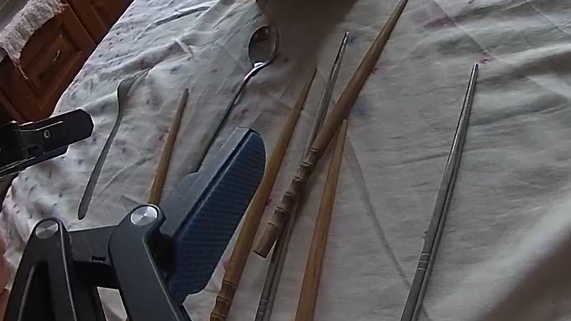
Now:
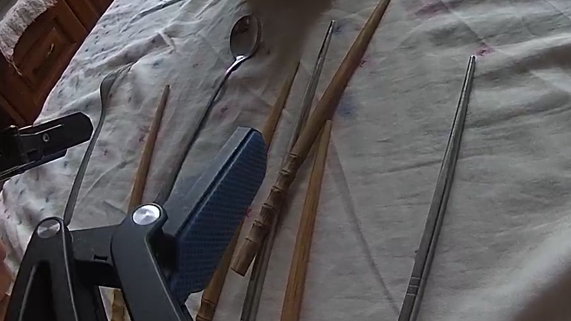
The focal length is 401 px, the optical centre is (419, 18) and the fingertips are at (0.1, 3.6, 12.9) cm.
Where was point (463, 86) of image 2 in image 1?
[467, 90]
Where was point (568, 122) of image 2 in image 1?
[561, 120]
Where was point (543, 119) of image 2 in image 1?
[539, 118]
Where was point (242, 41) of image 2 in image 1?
[261, 50]
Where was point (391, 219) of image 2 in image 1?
[404, 205]
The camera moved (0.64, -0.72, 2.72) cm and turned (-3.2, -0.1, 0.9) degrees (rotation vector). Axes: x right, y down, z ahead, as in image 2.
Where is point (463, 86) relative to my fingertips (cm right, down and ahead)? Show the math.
In image 1: (467, 90)
Lens distortion: small
Corrected for the turn = (467, 90) rotated by (3.2, 0.1, -0.9) degrees = (468, 66)
Disparity in y = 66 - 86 = -20 px
Pixels from centre = 66 - 18 = 48 px
Depth = (focal length * move down - pixels from centre * move ahead) / disparity = (401 * (-0.72) - 48 * 2.72) / (-20) = (-288.72 - 130.56) / (-20) = -419.28 / (-20) = 21.0 cm
Right of the camera = (x - centre x) * depth / focal length = (463 - 419) * 21.0 / 401 = 2.3 cm
Down from the camera = (y - centre y) * depth / focal length = (86 - 18) * 21.0 / 401 = 3.6 cm
Offset = (right, down, depth) - fingertips = (2.3, 3.6, 21.0) - (0.1, 3.6, 12.9) = (2.2, 0.0, 8.1) cm
Is that point where the fingertips would close? no
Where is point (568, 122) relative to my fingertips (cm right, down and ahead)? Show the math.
In image 1: (561, 120)
Lens distortion: large, but it mostly cancels out here
Corrected for the turn = (561, 120) rotated by (3.2, 0.1, -0.9) degrees = (561, 94)
Disparity in y = 94 - 122 = -28 px
Pixels from centre = 94 - 18 = 76 px
Depth = (focal length * move down - pixels from centre * move ahead) / disparity = (401 * (-0.72) - 76 * 2.72) / (-28) = (-288.72 - 206.72) / (-28) = -495.44 / (-28) = 17.7 cm
Right of the camera ~ 7.1 cm
Down from the camera ~ 4.9 cm
Offset = (right, down, depth) - fingertips = (7.1, 4.9, 17.7) - (0.1, 3.6, 12.9) = (7.0, 1.3, 4.8) cm
Is that point where the fingertips would close? no
